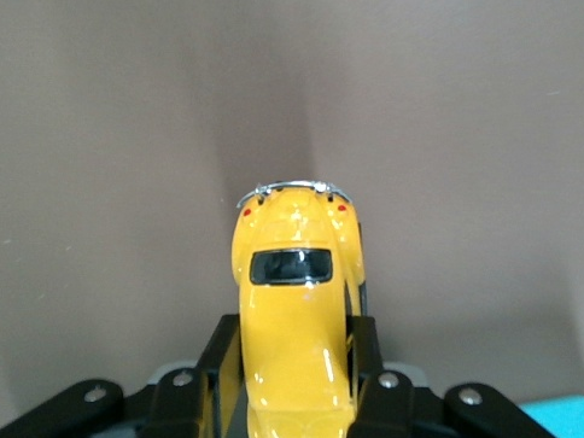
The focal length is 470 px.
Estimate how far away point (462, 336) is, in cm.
26.3
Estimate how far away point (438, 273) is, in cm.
25.8
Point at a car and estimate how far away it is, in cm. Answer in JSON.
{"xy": [297, 251], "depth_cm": 14.9}
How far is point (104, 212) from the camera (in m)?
0.260
